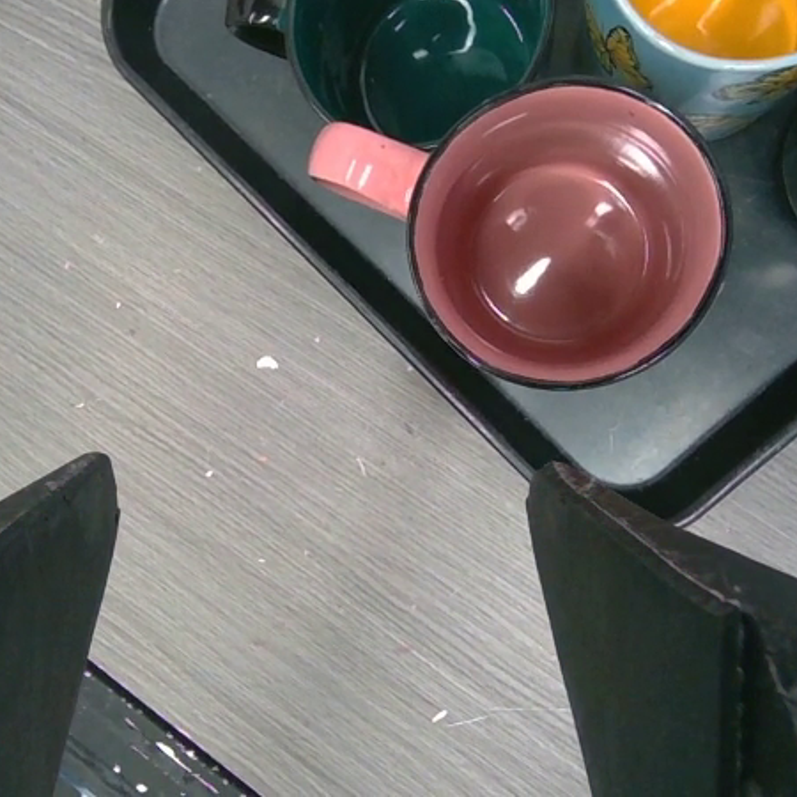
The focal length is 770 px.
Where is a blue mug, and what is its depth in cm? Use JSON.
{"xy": [748, 20], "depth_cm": 29.1}
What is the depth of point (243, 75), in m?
0.351
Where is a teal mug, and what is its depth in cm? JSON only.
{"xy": [418, 38], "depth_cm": 32.1}
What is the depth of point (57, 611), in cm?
11.7
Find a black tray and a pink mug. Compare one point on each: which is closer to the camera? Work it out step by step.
Black tray: pixel (728, 427), depth ≈ 31.2 cm
Pink mug: pixel (571, 232), depth ≈ 22.8 cm
Depths: 22.8 < 31.2
Closer to the camera: pink mug
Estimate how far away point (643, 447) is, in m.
0.323
